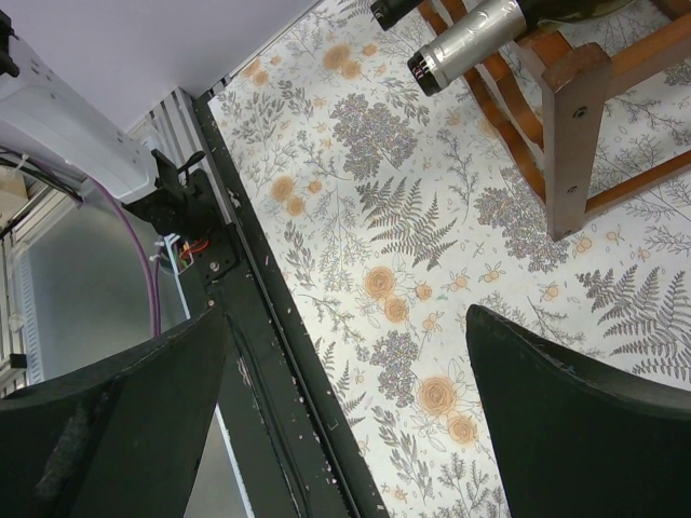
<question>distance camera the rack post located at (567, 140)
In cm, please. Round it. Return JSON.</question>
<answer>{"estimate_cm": 26}</answer>
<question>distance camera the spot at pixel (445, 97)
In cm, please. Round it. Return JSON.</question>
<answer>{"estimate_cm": 55}</answer>
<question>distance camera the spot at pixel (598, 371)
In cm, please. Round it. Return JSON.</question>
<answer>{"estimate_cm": 9}</answer>
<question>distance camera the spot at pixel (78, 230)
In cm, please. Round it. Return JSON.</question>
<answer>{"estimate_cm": 82}</answer>
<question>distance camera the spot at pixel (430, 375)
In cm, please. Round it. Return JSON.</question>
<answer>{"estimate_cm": 47}</answer>
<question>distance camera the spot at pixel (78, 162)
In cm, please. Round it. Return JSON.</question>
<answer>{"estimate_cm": 45}</answer>
